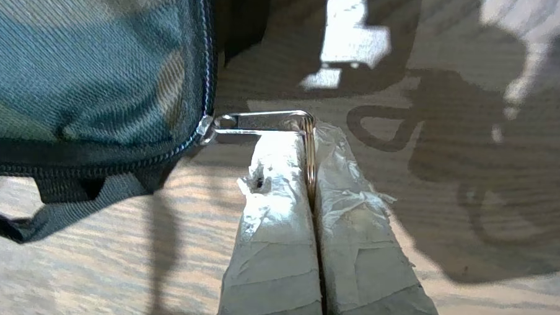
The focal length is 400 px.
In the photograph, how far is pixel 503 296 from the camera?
0.306 m

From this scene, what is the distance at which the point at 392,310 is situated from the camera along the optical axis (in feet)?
0.236

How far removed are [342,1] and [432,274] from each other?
21.1cm

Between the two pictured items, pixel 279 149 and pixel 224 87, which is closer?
pixel 279 149

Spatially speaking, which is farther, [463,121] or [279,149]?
[463,121]

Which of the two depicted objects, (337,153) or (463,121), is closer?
(337,153)

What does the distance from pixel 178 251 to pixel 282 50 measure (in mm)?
191

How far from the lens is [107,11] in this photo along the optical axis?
0.317 feet

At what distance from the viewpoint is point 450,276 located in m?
0.307

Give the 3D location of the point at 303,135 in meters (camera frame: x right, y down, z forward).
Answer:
(0.006, -0.006, 0.107)

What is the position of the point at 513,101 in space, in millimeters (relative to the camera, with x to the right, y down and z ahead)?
(144, -35, 248)

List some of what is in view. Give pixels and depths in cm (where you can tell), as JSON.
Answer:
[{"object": "bag", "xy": [26, 38], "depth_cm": 10.1}, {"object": "metal zipper pull ring", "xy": [268, 119]}]

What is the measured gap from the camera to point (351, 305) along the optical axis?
7.1 cm

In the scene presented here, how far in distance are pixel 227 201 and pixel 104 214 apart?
0.369ft

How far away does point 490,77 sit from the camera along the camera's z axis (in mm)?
244

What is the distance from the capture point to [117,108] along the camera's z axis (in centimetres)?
11.0

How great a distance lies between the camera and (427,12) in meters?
0.235

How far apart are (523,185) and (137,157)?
0.835ft
